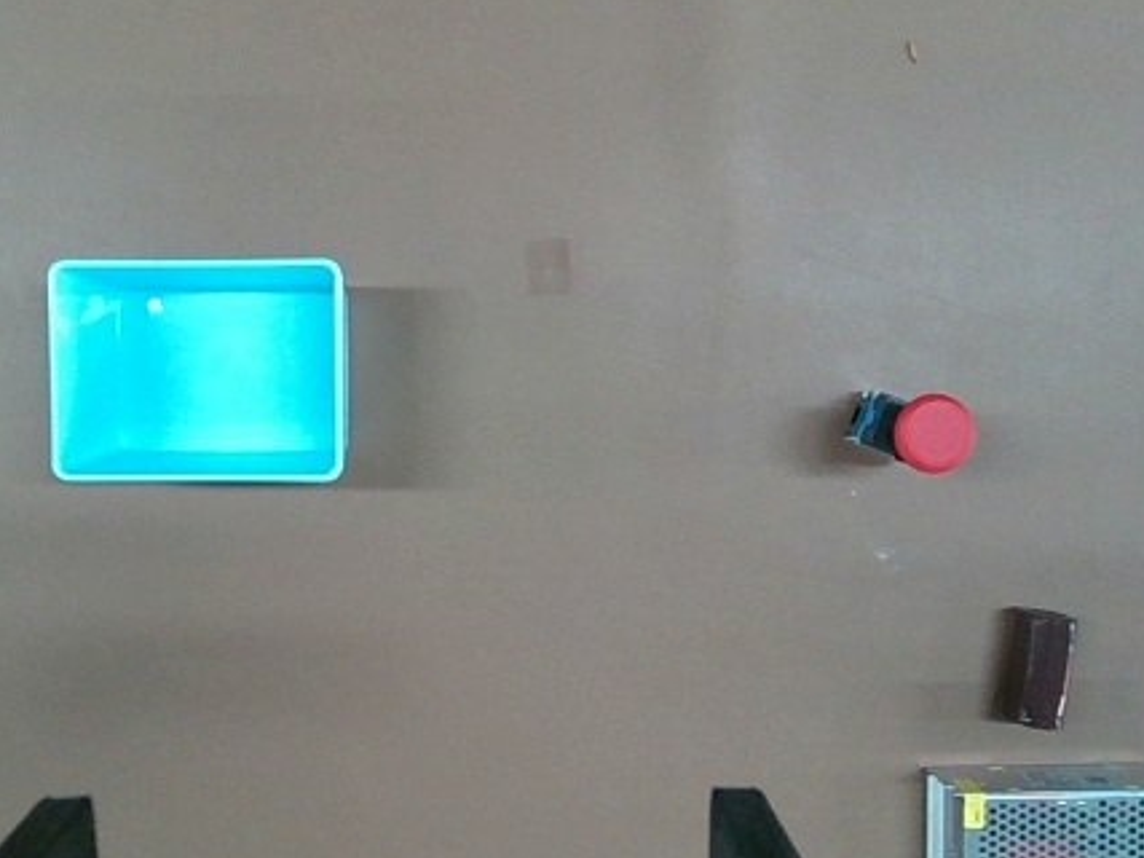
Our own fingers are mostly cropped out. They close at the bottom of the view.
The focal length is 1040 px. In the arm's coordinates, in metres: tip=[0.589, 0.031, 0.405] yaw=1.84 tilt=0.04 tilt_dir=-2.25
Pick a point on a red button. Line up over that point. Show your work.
Red button: pixel (933, 427)
Going straight down, the gripper lands at: (473, 494)
Gap right in the picture ~ 0.222 m
Gap up in the picture ~ 0.037 m
Picture right, in the arm's axes = (cos(yaw), sin(yaw)) = (cos(1.84), sin(1.84)) = (-0.266, 0.964)
Picture up, in the arm's axes = (-sin(yaw), cos(yaw)) = (-0.964, -0.266)
Move = gap right * picture right + gap up * picture up = 0.222 * (-0.266, 0.964) + 0.037 * (-0.964, -0.266) = (-0.095, 0.204) m
New position = tip + move = (0.589, 0.031) + (-0.095, 0.204) = (0.494, 0.235) m
Length of the move = sqrt((-0.095)**2 + 0.204**2) = 0.225 m
Lined up already (within 0.02 m)? 0.225 >= 0.02, so no
